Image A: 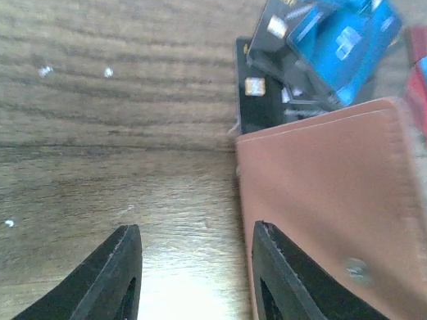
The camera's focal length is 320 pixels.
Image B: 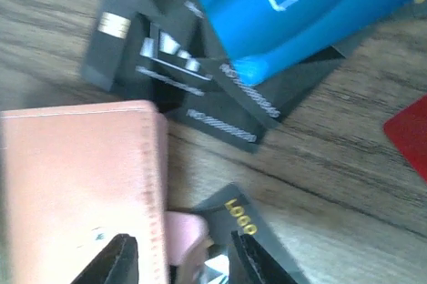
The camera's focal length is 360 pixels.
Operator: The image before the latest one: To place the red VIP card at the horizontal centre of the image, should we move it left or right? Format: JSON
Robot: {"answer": "left"}
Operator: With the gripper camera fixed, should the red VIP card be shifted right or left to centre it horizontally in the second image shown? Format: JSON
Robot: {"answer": "left"}
